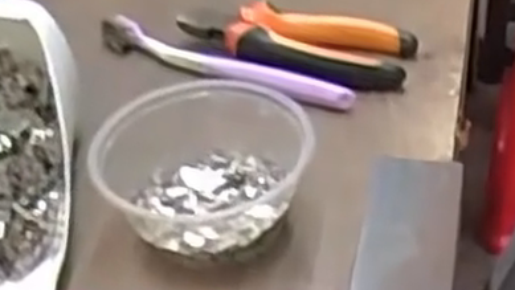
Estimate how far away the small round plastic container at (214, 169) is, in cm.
48.6
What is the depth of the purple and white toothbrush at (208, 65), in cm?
59.1
